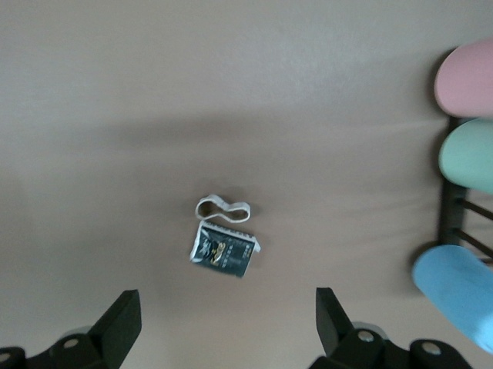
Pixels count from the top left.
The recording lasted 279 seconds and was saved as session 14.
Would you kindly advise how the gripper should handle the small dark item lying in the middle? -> Grip it gently by its sides so that it isn't crushed or torn.
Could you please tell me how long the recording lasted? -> The recording lasted 279 seconds.
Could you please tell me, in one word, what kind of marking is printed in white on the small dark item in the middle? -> Text
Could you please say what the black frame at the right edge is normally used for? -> It is normally used for holding or storing items neatly.
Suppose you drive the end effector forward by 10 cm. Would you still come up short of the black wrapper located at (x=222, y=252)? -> yep
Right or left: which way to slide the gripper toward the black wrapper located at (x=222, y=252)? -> left
